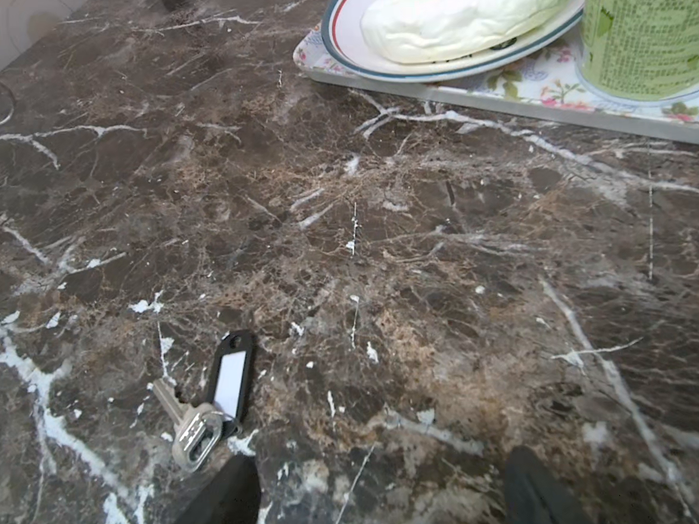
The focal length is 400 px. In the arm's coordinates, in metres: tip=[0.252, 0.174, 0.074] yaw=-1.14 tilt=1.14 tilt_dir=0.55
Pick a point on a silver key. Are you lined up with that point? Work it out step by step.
Silver key: pixel (189, 427)
Going straight down, the gripper lands at: (426, 511)
Error right in the picture ≈ -0.106 m
Error up in the picture ≈ 0.031 m
Picture right, in the arm's axes = (cos(yaw), sin(yaw)) = (cos(-1.14), sin(-1.14)) = (0.418, -0.909)
Picture up, in the arm's axes = (-sin(yaw), cos(yaw)) = (0.909, 0.418)
Move = error right × picture right + error up × picture up = -0.106 × (0.418, -0.909) + 0.031 × (0.909, 0.418) = (-0.016, 0.109) m
Goal = tip + move = (0.252, 0.174) + (-0.016, 0.109) = (0.236, 0.283) m
Distance to move = √((-0.016)² + 0.109²) = 0.110 m
Lined up (within 0.02 m)? 0.110 ≥ 0.02, so no
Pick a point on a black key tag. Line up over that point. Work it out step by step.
Black key tag: pixel (233, 372)
Going straight down, the gripper lands at: (426, 511)
Error right in the picture ≈ -0.089 m
Error up in the picture ≈ 0.054 m
Picture right, in the arm's axes = (cos(yaw), sin(yaw)) = (cos(-1.14), sin(-1.14)) = (0.418, -0.909)
Picture up, in the arm's axes = (-sin(yaw), cos(yaw)) = (0.909, 0.418)
Move = error right × picture right + error up × picture up = -0.089 × (0.418, -0.909) + 0.054 × (0.909, 0.418) = (0.012, 0.103) m
Goal = tip + move = (0.252, 0.174) + (0.012, 0.103) = (0.264, 0.277) m
Distance to move = √(0.012² + 0.103²) = 0.104 m
Already lined up (within 0.02 m)? 0.104 ≥ 0.02, so no
